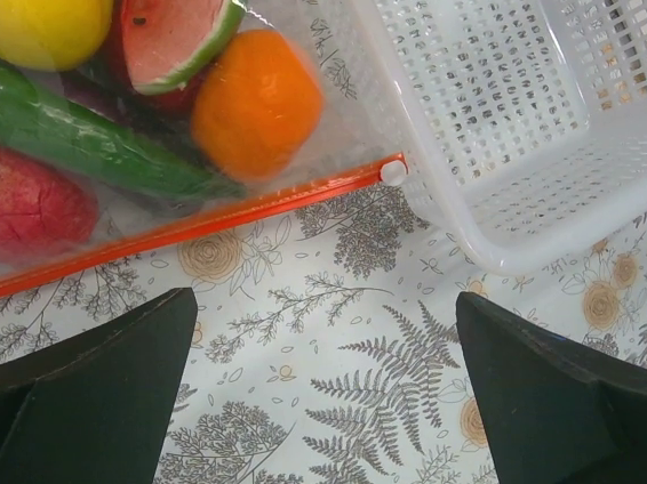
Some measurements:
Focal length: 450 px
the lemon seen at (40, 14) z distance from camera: 17.0 centimetres
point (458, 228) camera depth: 21.6 centimetres
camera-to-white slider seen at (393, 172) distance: 26.2 centimetres
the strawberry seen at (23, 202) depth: 19.8 centimetres
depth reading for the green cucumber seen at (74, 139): 19.0 centimetres
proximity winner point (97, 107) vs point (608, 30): point (97, 107)
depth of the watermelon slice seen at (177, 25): 18.8 centimetres
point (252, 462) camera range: 28.3 centimetres
